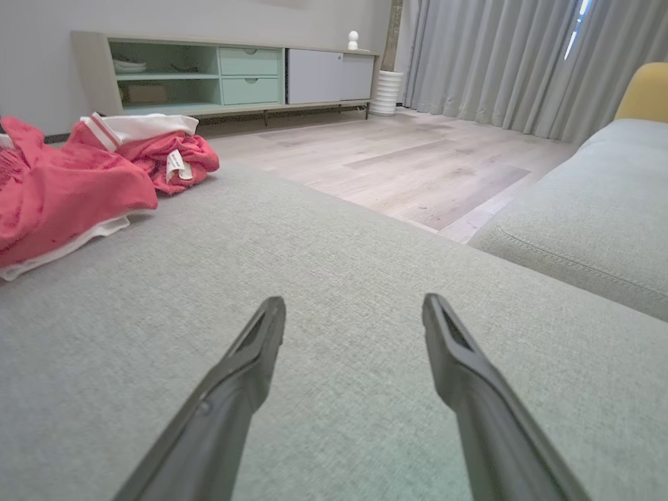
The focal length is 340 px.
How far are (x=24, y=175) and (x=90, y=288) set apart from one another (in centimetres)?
13.5

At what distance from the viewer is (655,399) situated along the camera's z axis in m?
0.172

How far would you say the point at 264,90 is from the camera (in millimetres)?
2185

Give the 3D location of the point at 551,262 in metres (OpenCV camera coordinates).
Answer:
(0.282, 0.015, 0.430)

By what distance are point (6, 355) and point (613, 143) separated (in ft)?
4.654

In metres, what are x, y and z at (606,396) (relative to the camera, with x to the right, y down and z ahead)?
(0.148, 0.079, 0.171)

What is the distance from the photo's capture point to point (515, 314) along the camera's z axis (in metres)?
0.233

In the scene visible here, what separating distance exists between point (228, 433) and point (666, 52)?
3682 mm

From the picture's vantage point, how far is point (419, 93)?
3718mm

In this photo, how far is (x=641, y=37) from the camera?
2460 mm

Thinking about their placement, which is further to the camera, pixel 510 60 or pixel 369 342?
pixel 510 60

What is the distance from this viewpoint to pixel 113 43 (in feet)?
5.672

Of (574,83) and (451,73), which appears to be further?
(451,73)

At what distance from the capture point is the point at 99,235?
0.976 feet

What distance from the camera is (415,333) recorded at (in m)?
0.205

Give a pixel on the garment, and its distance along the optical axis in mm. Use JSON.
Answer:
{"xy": [28, 188], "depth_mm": 260}

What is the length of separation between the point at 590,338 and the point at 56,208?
1.271 ft

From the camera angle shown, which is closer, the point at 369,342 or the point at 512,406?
the point at 512,406
